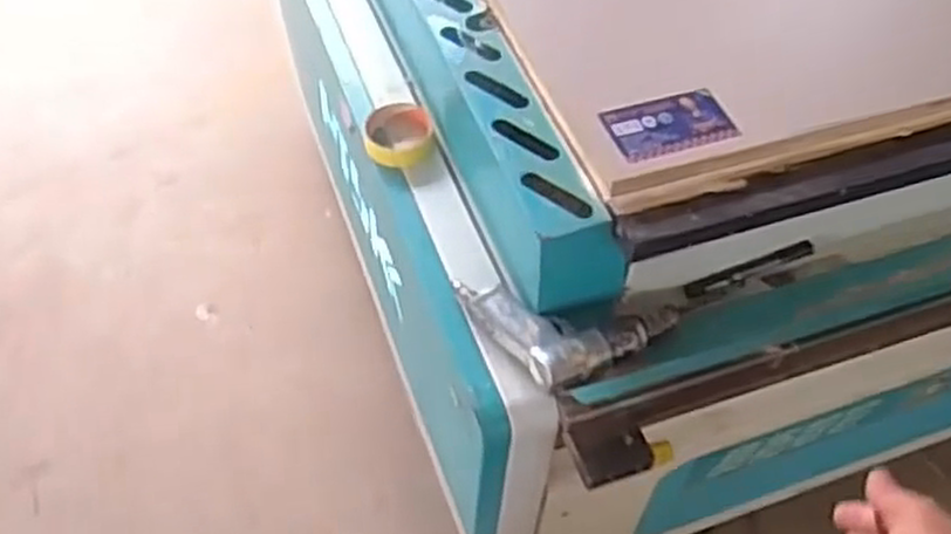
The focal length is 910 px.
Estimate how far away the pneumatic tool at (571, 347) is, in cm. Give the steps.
Opposite edges: (456, 292), (679, 320)
Actual size across the view ≈ 21.9 cm
Size in pixels = √((679 - 456)² + (320 - 292)²) = 225 px
Distance = focal length × actual size / size in pixels = 910 × 21.9 / 225 = 88.6 cm
